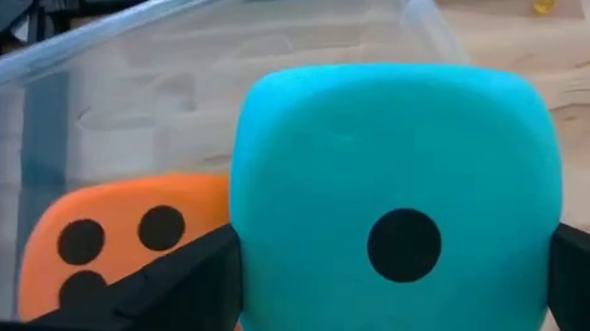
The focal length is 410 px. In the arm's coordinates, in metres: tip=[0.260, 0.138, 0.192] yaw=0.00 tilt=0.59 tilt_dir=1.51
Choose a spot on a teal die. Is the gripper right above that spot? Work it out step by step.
Teal die: pixel (397, 172)
Where the gripper would land: (395, 232)
Error right in the picture ~ -0.002 m
Error up in the picture ~ 0.011 m
Picture right, in the arm's axes = (cos(yaw), sin(yaw)) = (cos(0.00), sin(0.00)) = (1.000, 0.000)
Picture up, in the arm's axes = (-sin(yaw), cos(yaw)) = (0.000, 1.000)
Move = error right * picture right + error up * picture up = -0.002 * (1.000, 0.000) + 0.011 * (0.000, 1.000) = (-0.002, 0.011) m
Target = tip + move = (0.260, 0.138) + (-0.002, 0.011) = (0.258, 0.149) m
Distance to move = sqrt((-0.002)**2 + 0.011**2) = 0.011 m
Lined up (within 0.02 m)? 0.011 < 0.02, so yes
